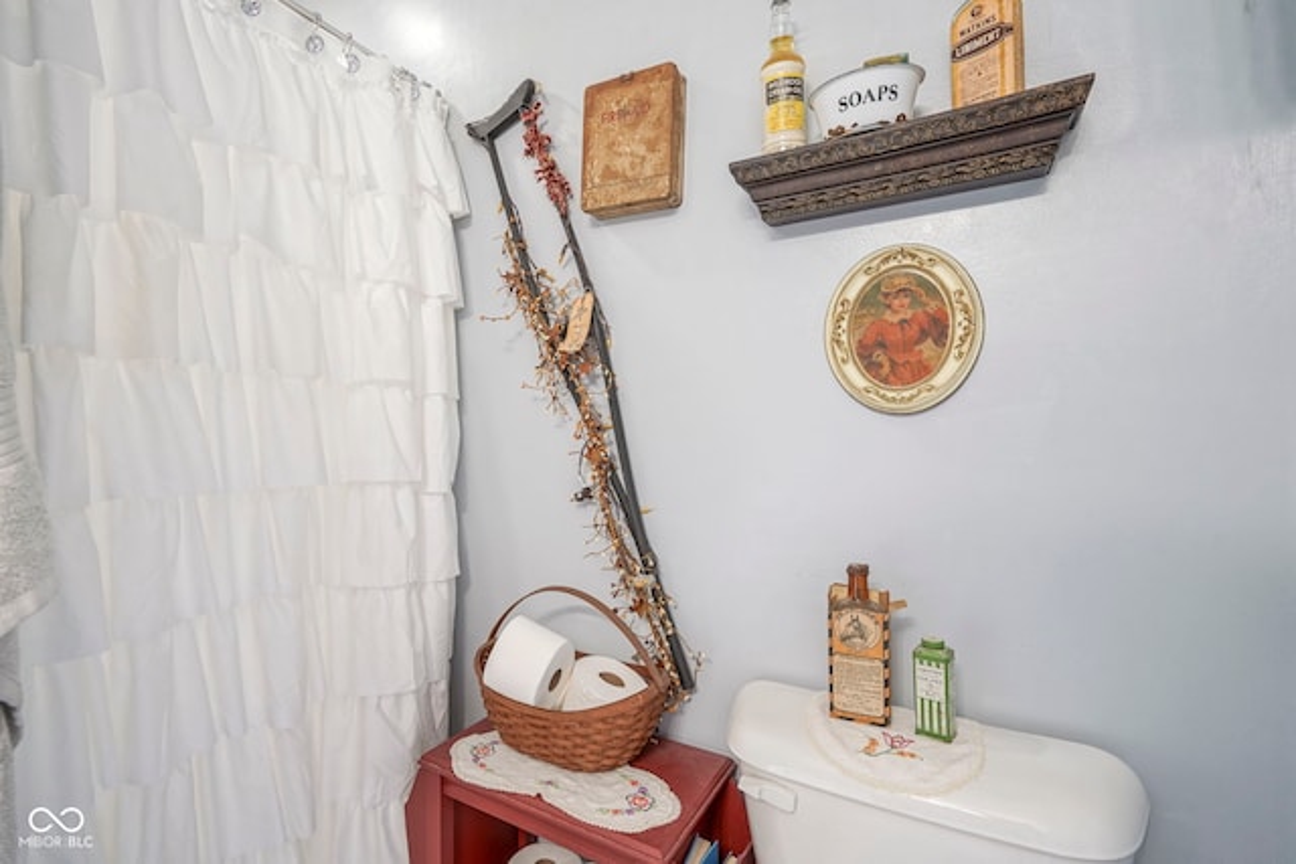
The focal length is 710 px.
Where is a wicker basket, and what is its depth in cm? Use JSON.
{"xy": [586, 725], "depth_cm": 96.7}
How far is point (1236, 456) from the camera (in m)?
0.814
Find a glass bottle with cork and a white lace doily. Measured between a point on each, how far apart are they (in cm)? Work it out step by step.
Glass bottle with cork: pixel (859, 650), depth ≈ 90.1 cm
White lace doily: pixel (568, 788), depth ≈ 97.1 cm
Gap in the image plane ≈ 42.9 cm
Depth gap = 97.1 - 90.1 = 7.0 cm
Straight-line distance = √(gap in the image plane² + depth gap²) = √(42.9² + 7.0²) = 43.5 cm
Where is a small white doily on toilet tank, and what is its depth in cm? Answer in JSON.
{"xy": [898, 751], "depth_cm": 84.3}
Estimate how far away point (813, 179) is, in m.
0.919
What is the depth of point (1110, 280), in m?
0.857
